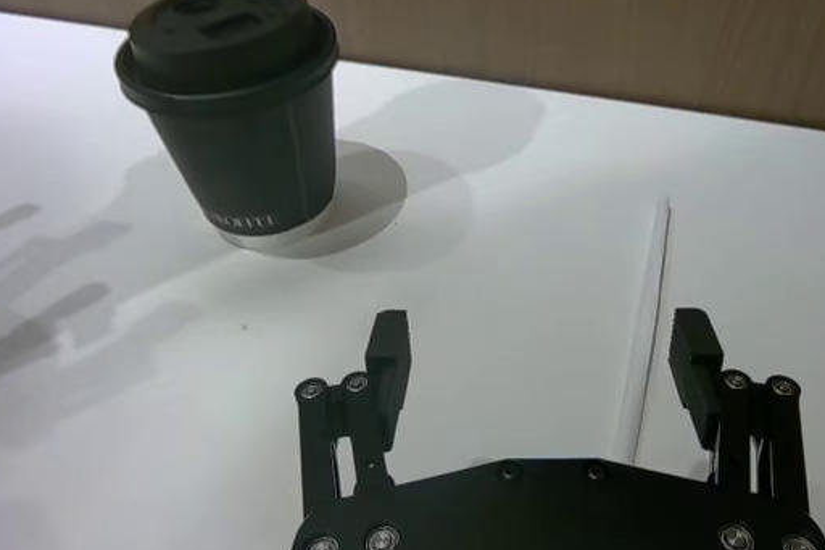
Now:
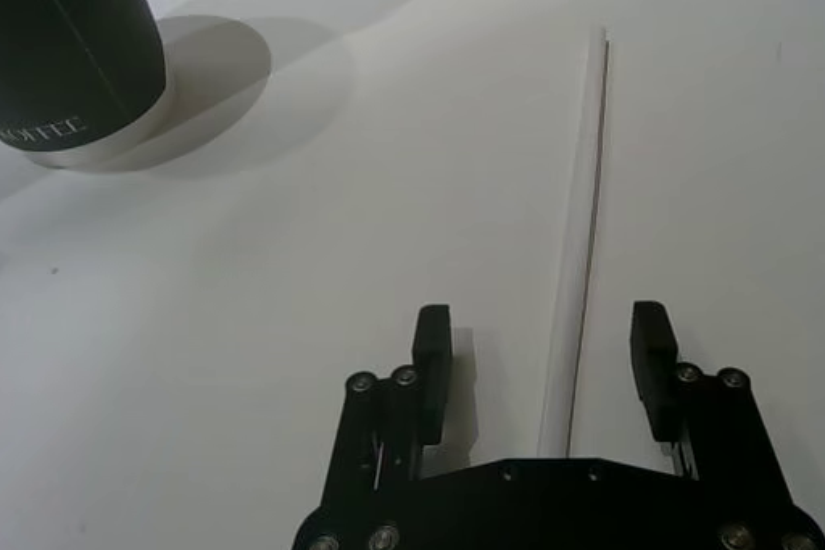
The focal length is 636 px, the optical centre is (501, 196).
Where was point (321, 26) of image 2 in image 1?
[446, 164]
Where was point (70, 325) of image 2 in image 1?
[252, 369]
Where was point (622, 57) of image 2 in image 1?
[681, 220]
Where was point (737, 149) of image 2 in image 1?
[766, 305]
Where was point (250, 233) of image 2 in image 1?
hidden
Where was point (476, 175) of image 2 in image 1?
[562, 298]
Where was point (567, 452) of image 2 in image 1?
hidden
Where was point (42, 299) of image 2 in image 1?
[232, 347]
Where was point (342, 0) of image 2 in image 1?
[463, 145]
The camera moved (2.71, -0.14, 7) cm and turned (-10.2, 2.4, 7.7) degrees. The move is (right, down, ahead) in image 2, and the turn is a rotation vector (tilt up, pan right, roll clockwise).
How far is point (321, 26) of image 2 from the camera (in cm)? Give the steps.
Match in image 1: (446, 164)
Lens distortion: small
Without the rotation = (446, 164) rotated by (10.2, -2.4, -7.7) degrees = (406, 58)
Parallax in x = 406 − 321 = 85 px
Pixels from centre = 406 − 501 = -95 px
Depth = (focal length × move right − pixels from centre × move ahead) ÷ parallax = (636 × 2.71 − (-95) × 7) ÷ 85 = (1723.56 − (-665)) ÷ 85 = 2388.56 ÷ 85 = 28.1 cm
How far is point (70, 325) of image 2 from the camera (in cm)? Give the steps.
Match in image 1: (252, 369)
Lens distortion: small
Without the rotation = (252, 369) rotated by (10.2, -2.4, -7.7) degrees = (248, 286)
Parallax in x = 248 − 70 = 178 px
Pixels from centre = 248 − 501 = -253 px
Depth = (focal length × move right − pixels from centre × move ahead) ÷ parallax = (636 × 2.71 − (-253) × 7) ÷ 178 = (1723.56 − (-1771)) ÷ 178 = 3494.56 ÷ 178 = 19.6 cm
